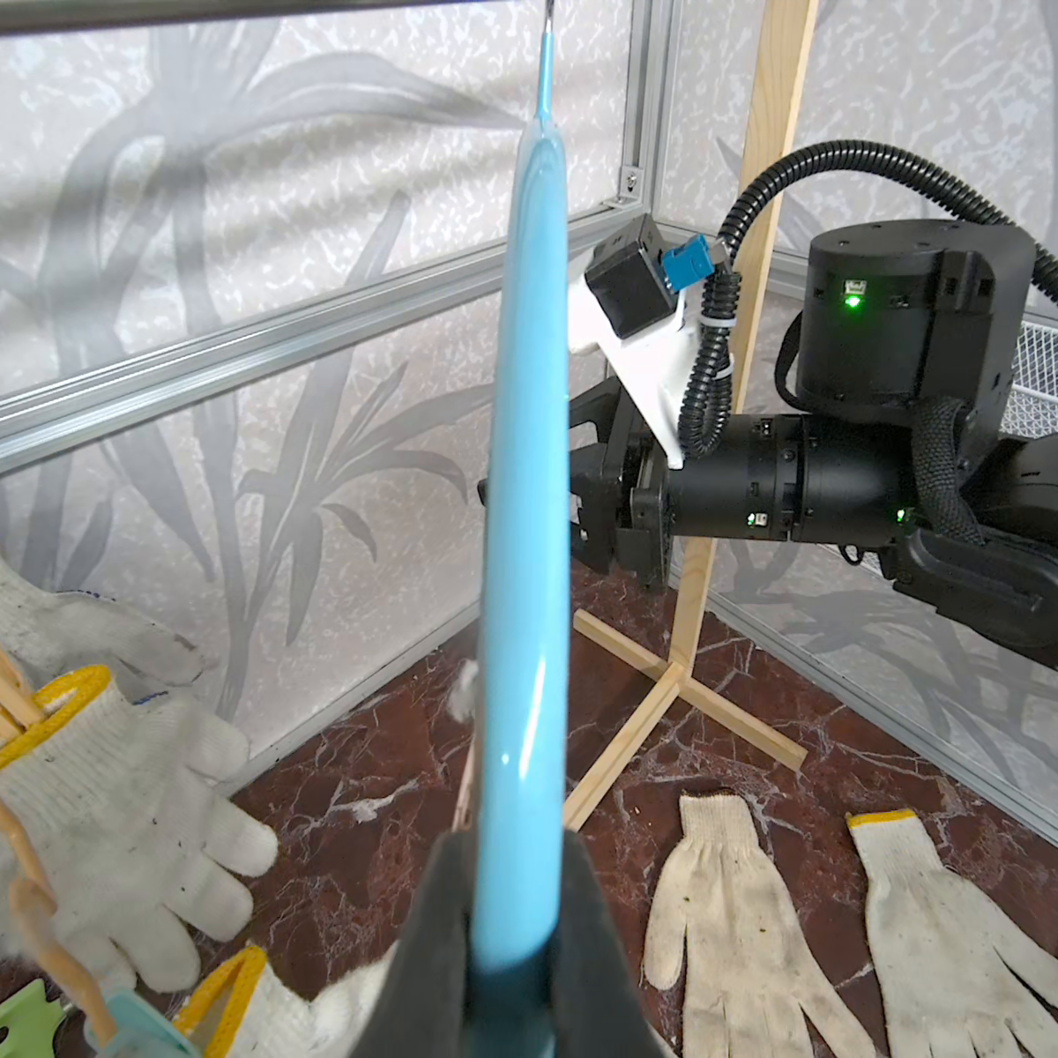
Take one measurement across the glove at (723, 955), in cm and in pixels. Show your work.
Real size ≈ 12.5 cm
Opposite edges: (661, 989), (796, 917)
Size in the image = sqrt((796 - 661)^2 + (989 - 917)^2) = 153 px
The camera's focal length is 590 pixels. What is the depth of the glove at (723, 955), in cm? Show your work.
Distance = focal length * real size / size in the image = 590 * 12.5 / 153 = 48.2 cm
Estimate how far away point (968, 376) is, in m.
0.209
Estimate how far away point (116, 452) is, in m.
0.420
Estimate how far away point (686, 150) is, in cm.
58.4
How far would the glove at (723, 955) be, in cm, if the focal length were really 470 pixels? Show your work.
Distance = focal length * real size / size in the image = 470 * 12.5 / 153 = 38.4 cm
